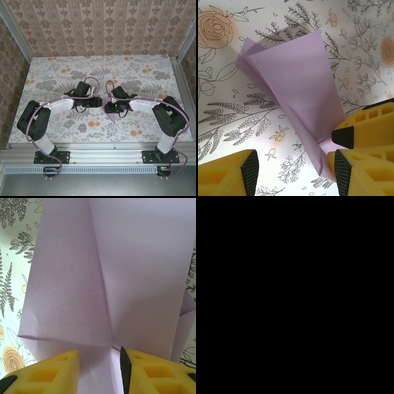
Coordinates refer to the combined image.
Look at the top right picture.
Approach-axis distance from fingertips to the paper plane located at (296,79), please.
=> 72 mm
